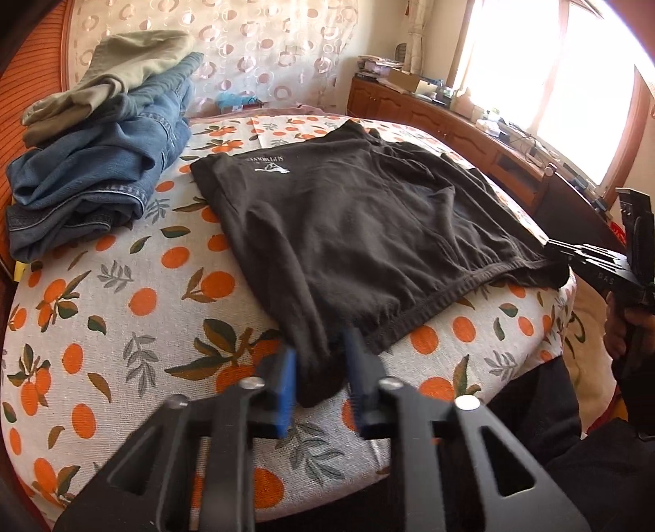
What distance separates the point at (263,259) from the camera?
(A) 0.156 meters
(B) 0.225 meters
A
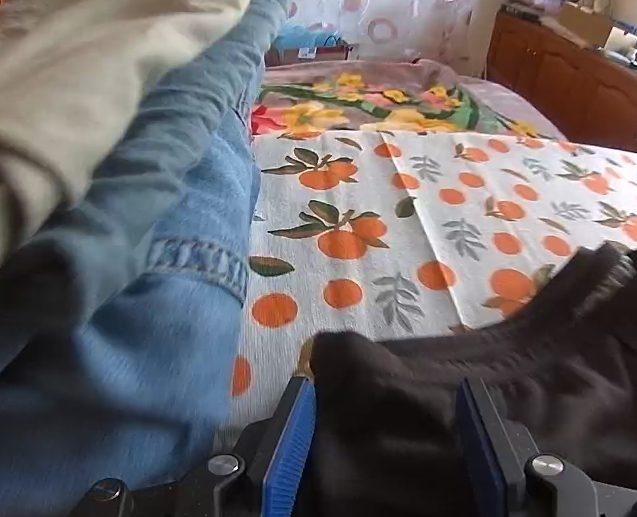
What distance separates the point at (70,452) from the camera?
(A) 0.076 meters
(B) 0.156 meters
A
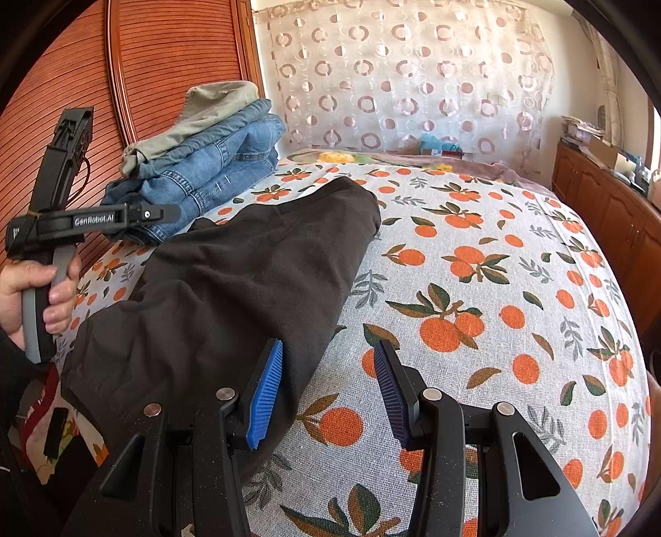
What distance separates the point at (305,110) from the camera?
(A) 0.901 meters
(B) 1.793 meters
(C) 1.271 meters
B
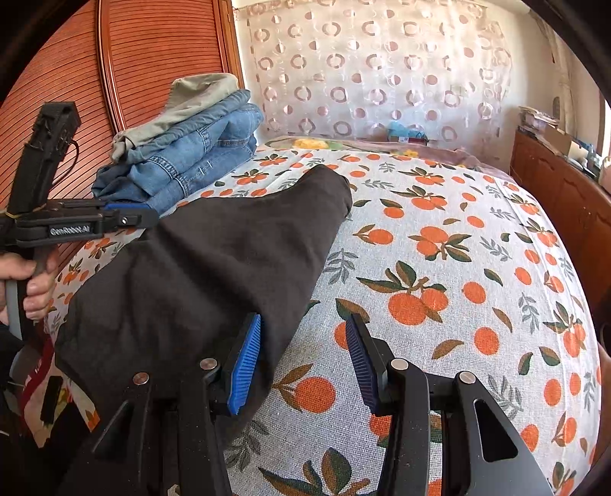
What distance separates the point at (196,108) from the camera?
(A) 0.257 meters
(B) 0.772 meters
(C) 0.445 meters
A
